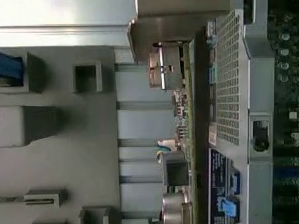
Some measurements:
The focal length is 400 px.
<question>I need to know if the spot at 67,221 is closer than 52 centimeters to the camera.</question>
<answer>Yes</answer>
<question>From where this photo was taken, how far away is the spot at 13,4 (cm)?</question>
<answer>Around 41.4 centimeters</answer>
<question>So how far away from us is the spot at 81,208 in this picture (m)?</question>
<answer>Around 0.411 meters</answer>
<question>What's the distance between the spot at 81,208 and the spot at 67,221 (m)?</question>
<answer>Around 0.021 meters</answer>
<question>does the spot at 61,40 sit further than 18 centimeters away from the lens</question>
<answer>Yes</answer>
